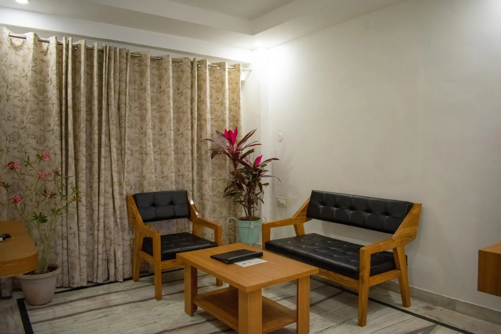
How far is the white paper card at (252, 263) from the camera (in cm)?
283.8
